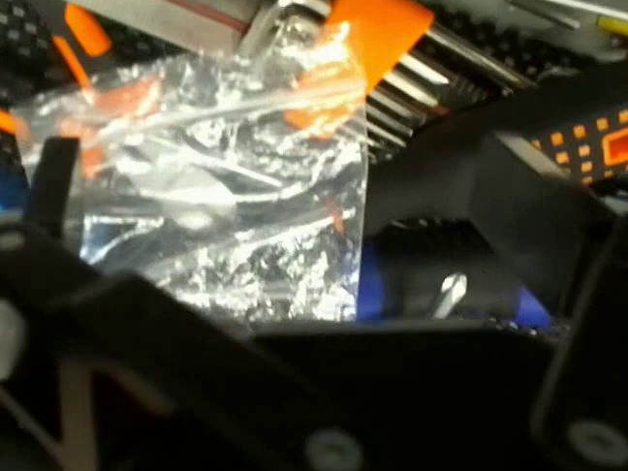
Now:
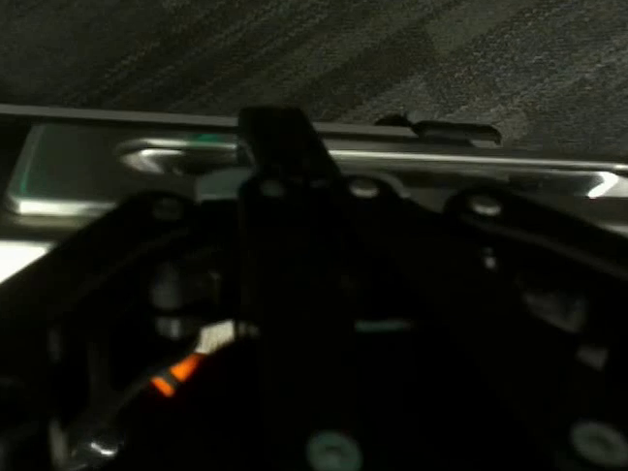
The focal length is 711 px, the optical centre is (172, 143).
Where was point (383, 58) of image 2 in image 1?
hidden
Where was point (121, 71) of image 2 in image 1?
out of view
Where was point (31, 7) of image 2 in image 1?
out of view
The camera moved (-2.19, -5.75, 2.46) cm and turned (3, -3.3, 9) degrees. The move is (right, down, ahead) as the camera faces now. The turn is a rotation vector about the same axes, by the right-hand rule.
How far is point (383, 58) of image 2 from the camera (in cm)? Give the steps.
Same point in image 1: hidden, so can't triangulate
Depth by eye ~ 97.0 cm
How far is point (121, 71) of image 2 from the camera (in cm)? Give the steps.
Same point in image 1: out of view, so can't triangulate
Depth by eye ~ 96.7 cm
